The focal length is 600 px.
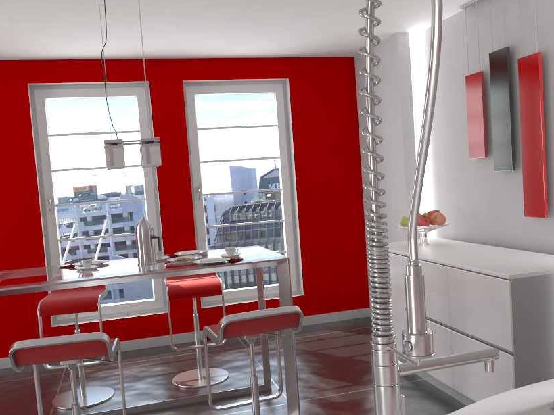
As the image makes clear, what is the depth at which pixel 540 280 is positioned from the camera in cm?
304

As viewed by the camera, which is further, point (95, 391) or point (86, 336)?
point (95, 391)

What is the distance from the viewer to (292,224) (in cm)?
594

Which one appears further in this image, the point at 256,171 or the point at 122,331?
the point at 256,171

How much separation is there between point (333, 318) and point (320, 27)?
280cm

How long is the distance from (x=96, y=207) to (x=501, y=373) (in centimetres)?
378

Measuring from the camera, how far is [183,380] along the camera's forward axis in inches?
175

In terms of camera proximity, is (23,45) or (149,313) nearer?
(23,45)

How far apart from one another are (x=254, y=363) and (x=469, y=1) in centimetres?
293

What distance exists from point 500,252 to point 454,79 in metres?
1.49

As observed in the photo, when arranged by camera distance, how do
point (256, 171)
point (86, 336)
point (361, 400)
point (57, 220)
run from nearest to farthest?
1. point (86, 336)
2. point (361, 400)
3. point (57, 220)
4. point (256, 171)

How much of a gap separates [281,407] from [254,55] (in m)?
3.21

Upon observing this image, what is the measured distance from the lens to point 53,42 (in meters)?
4.67

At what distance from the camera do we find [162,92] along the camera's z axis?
5.47 metres

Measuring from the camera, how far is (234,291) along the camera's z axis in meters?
5.79

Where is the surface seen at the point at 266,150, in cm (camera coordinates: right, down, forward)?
(-10, -55, 585)

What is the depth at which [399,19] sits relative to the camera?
457 cm

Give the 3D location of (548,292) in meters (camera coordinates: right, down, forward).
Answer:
(1.41, 0.44, 3.06)

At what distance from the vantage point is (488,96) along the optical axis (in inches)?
165

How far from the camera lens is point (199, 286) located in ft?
14.1

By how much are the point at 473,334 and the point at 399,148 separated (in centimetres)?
215

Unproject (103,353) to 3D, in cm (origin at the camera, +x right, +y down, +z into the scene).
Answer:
(-75, 63, 261)

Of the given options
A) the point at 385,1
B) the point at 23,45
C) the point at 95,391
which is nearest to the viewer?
the point at 385,1
